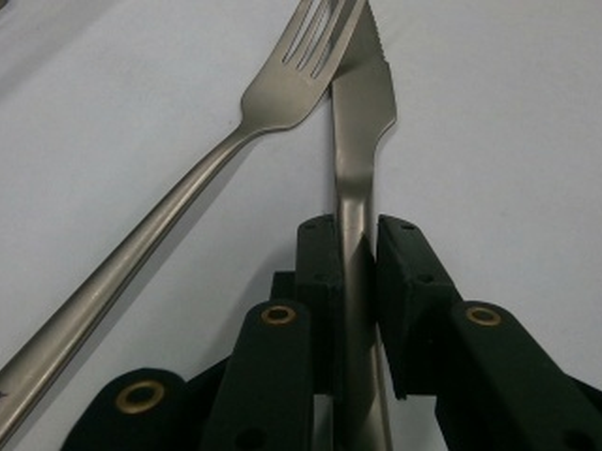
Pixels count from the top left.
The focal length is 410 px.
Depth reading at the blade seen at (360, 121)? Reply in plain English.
The z-distance from the camera to the blade seen at (360, 121) is 0.127m.

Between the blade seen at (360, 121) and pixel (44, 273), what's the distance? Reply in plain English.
The vector from the blade seen at (360, 121) to pixel (44, 273) has a length of 0.100m.

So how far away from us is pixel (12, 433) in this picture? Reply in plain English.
The estimated depth of pixel (12, 433) from the camera is 0.095m.

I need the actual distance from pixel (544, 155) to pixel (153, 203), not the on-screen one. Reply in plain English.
Straight-line distance, pixel (544, 155) to pixel (153, 203): 0.122m.

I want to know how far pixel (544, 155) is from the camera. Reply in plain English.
The distance from the camera to pixel (544, 155) is 0.126m.

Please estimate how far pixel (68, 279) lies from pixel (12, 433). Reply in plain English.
Pixel (12, 433) lies at a distance from pixel (68, 279) of about 0.037m.

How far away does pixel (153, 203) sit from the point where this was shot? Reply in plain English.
Pixel (153, 203) appears at a camera distance of 0.120m.

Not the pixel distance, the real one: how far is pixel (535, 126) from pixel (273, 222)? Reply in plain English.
The vector from pixel (535, 126) to pixel (273, 222) has a length of 0.092m.

